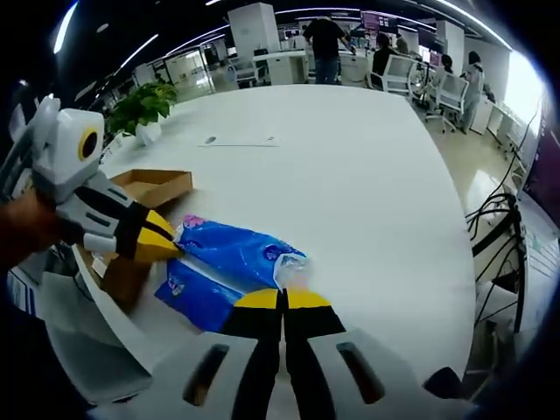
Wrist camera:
spatial distance the pack at pixel (228, 251) to the point at (359, 210) - 237 mm.
viewer distance to the pack at pixel (228, 251) - 139 mm.
z offset the potted plant at pixel (143, 106) from the point at (359, 210) - 234 mm.
viewer distance to the point at (374, 209) - 291 mm.
deeper object, the point at (221, 248) vs the point at (368, 269) - The point at (368, 269).
closer to viewer the point at (336, 263) vs the point at (361, 171) - The point at (336, 263).
depth of the point at (252, 220) - 316 mm.
